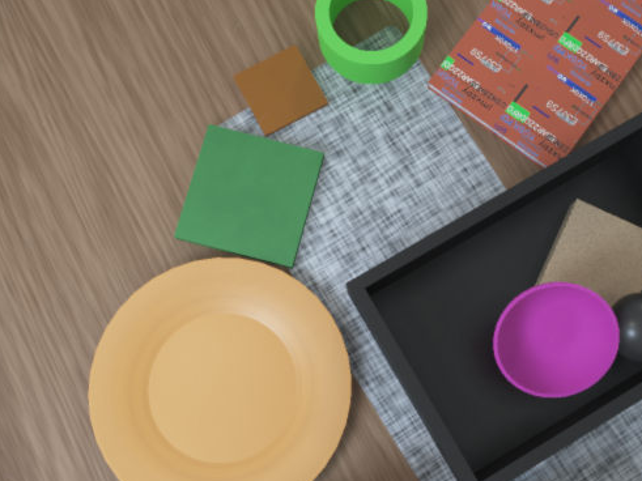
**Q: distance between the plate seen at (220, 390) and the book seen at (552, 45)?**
43.8 cm

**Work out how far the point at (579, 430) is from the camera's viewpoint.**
66.5 cm

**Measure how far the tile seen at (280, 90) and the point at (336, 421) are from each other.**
30.7 cm

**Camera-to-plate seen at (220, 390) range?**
75.9 cm

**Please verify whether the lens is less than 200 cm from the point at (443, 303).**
yes

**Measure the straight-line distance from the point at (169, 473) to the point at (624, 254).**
43.3 cm

